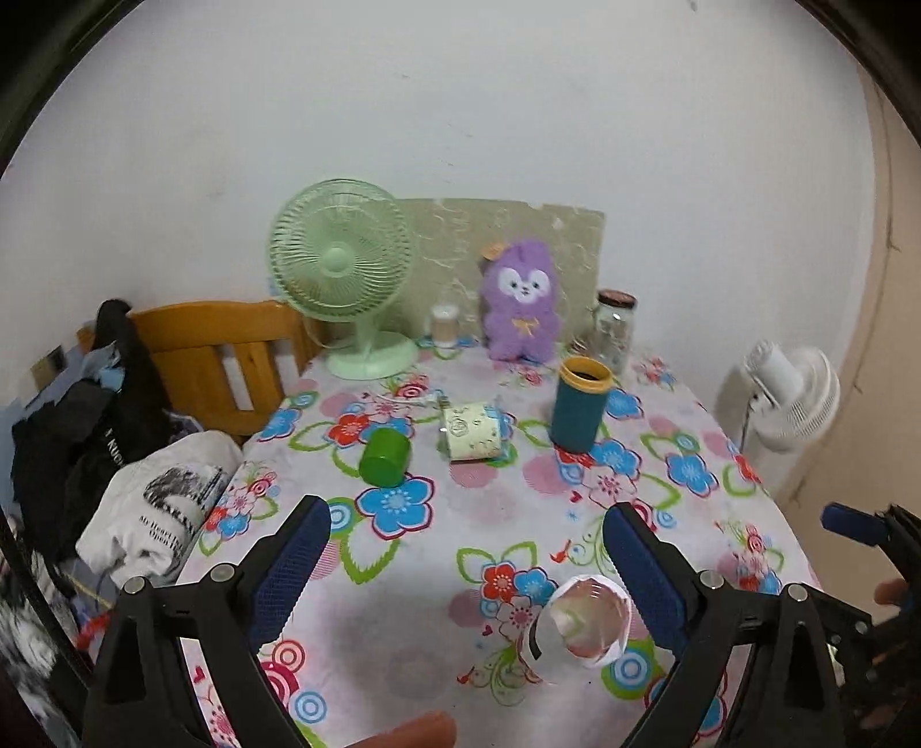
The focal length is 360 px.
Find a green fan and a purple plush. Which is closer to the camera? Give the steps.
Green fan: at (340, 245), depth: about 42.1 cm
Purple plush: at (519, 281), depth: about 59.1 cm
Compare the depths: 42.1 < 59.1
Answer: green fan
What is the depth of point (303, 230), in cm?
40.7
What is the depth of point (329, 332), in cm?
70.7
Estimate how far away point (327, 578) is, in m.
0.278
